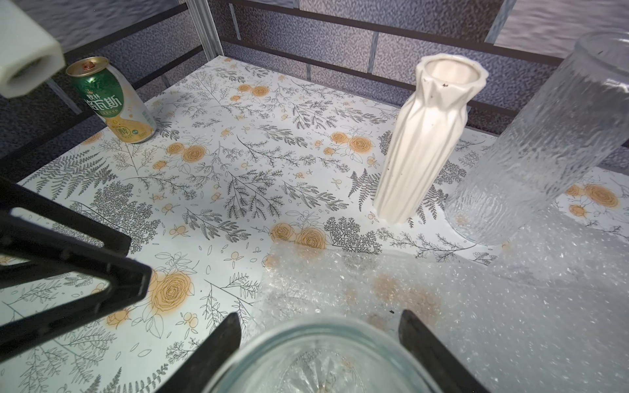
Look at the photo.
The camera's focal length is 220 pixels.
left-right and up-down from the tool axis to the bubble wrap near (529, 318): right: 23 centimetres, down: 13 centimetres
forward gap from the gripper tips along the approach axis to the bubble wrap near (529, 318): 10 centimetres
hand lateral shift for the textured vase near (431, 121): right: 10 centimetres
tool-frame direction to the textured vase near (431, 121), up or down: up
